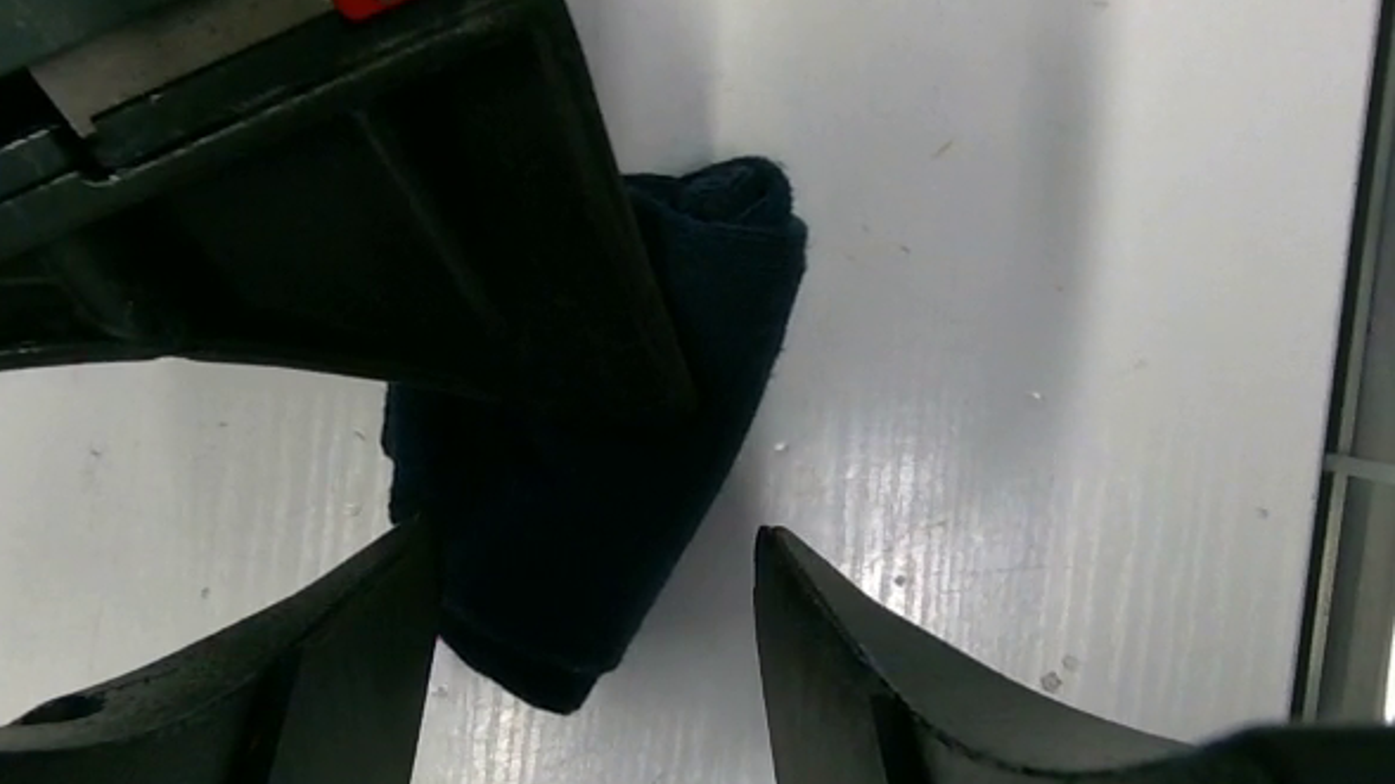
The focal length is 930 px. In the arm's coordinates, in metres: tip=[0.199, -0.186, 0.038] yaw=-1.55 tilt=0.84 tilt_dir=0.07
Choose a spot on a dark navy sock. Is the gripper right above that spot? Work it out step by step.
Dark navy sock: at (567, 527)
Spot straight below the gripper: (602, 534)
Error right in the picture ≈ -0.006 m
Error up in the picture ≈ 0.001 m
Picture right, in the arm's axes = (cos(yaw), sin(yaw)) = (cos(-1.55), sin(-1.55)) = (0.021, -1.000)
Picture up, in the arm's axes = (-sin(yaw), cos(yaw)) = (1.000, 0.021)
Move = error right × picture right + error up × picture up = -0.006 × (0.021, -1.000) + 0.001 × (1.000, 0.021) = (0.001, 0.006) m
Target = tip + move = (0.199, -0.186) + (0.001, 0.006) = (0.200, -0.180) m
Distance to move = √(0.001² + 0.006²) = 0.006 m
Lined up (within 0.02 m)? 0.006 < 0.02, so yes
